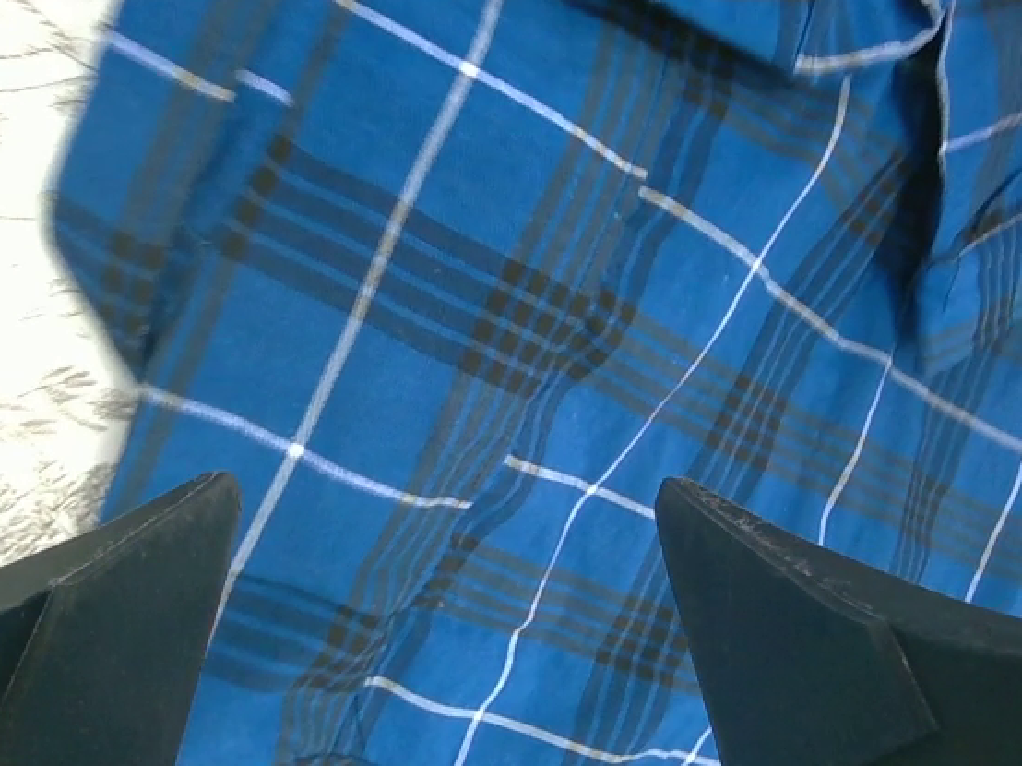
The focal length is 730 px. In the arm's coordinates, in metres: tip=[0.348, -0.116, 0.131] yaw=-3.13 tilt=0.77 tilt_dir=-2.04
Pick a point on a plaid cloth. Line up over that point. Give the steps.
Plaid cloth: at (456, 251)
Spot straight below the gripper: (335, 408)
Error right in the image ~ 0.042 m
Error up in the image ~ 0.049 m
Image right, in the arm's axes = (cos(yaw), sin(yaw)) = (cos(-3.13), sin(-3.13)) = (-1.000, -0.012)
Image up, in the arm's axes = (-sin(yaw), cos(yaw)) = (0.012, -1.000)
Move = error right * image right + error up * image up = 0.042 * (-1.000, -0.012) + 0.049 * (0.012, -1.000) = (-0.041, -0.050) m
Target = tip + move = (0.348, -0.116) + (-0.041, -0.050) = (0.307, -0.166) m
Distance to move = sqrt((-0.041)**2 + (-0.050)**2) = 0.065 m
Lined up before the move (within 0.02 m)? 0.065 >= 0.02, so no
